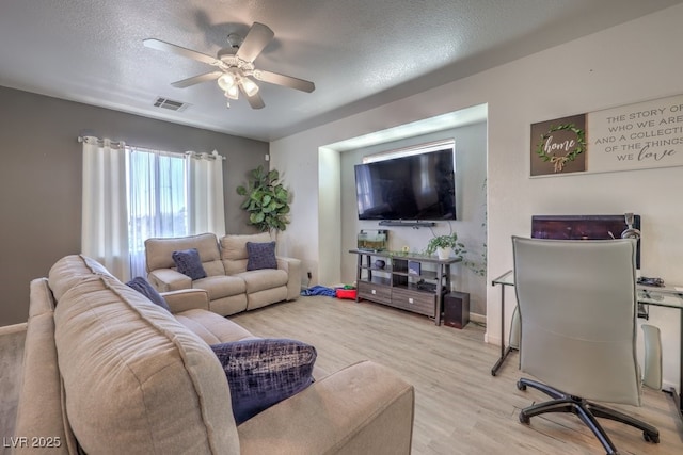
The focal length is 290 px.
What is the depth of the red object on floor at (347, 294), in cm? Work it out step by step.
Edges: (335, 293), (356, 294)
Actual span ~ 30.5 cm
Span in pixels = sqrt((356 - 335)**2 + (294 - 293)**2) = 21 px
Distance from the camera = focal length * actual span / span in pixels = 290 * 30.5 / 21 = 421.2 cm
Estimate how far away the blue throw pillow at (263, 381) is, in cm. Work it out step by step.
Edges: (212, 350), (316, 350)
Actual span ~ 32.1 cm
Span in pixels = 316 - 212 = 104 px
Distance from the camera = focal length * actual span / span in pixels = 290 * 32.1 / 104 = 89.5 cm
